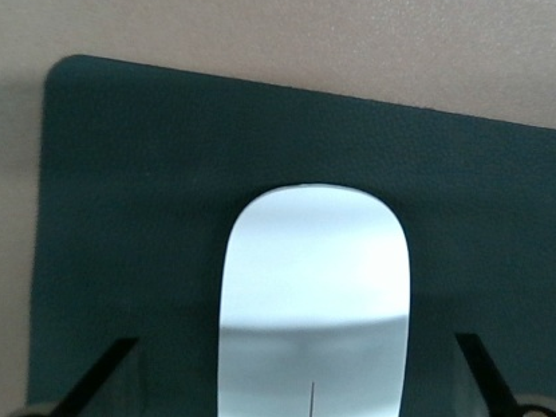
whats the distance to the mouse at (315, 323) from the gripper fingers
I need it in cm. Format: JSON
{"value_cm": 0.8}
